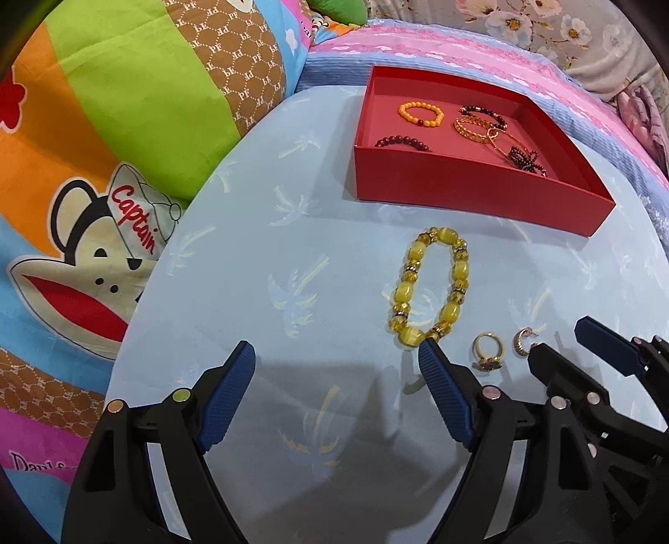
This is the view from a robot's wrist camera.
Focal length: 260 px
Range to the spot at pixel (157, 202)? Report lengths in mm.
approximately 219 mm

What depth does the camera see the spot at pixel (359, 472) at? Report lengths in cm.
approximately 10.1 cm

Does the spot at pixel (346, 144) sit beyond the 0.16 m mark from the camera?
yes

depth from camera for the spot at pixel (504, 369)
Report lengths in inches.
approximately 4.7 in

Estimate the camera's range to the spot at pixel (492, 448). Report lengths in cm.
approximately 4.6 cm

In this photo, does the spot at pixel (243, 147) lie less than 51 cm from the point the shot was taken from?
yes

